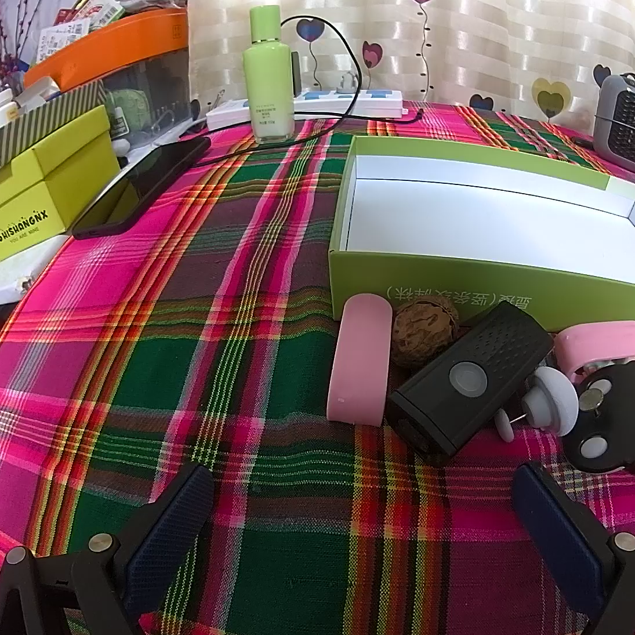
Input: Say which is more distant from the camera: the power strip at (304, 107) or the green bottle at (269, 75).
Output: The power strip is the farther one.
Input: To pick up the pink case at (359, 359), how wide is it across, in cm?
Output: 1.8 centimeters
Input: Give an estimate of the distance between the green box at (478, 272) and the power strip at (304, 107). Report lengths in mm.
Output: About 367 millimeters.
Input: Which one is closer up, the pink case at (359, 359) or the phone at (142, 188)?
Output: The pink case, by the look of it.
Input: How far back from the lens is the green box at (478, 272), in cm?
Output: It's about 13.4 centimeters away.
